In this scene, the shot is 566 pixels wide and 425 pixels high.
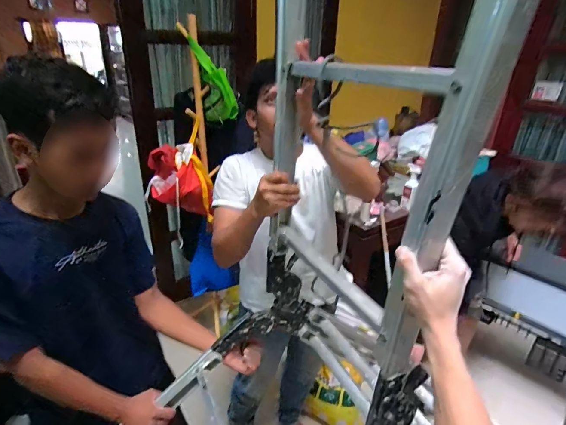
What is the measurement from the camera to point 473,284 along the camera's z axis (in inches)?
60.73

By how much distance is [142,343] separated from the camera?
94.0 cm

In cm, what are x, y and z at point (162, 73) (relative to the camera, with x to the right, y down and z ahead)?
(-63.5, -72.9, 176.9)

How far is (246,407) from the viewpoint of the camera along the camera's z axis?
1.303 m

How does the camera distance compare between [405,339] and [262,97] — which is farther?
[262,97]

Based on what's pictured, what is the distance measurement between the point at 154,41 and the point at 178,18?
17.3 cm

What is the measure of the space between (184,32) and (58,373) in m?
1.266

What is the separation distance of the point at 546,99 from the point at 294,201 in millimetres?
2316

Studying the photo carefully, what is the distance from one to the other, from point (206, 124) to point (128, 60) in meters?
0.652

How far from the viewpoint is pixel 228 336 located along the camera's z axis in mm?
863

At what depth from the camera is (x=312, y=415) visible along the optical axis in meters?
1.513

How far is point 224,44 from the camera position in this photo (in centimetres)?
193.5

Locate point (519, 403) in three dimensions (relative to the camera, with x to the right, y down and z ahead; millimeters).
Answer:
(1182, 957, 1769)

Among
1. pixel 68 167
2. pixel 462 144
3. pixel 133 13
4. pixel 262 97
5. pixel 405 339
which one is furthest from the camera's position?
pixel 133 13

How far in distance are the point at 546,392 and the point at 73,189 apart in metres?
2.170

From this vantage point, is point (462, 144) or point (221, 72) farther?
point (221, 72)

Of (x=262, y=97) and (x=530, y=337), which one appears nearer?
(x=262, y=97)

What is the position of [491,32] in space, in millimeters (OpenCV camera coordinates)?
(193, -167, 326)

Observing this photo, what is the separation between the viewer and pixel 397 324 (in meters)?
0.487

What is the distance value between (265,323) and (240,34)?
5.556 feet

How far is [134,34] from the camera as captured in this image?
1662 mm

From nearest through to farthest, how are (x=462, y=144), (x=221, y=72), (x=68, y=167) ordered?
1. (x=462, y=144)
2. (x=68, y=167)
3. (x=221, y=72)

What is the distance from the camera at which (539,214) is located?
105.7 centimetres
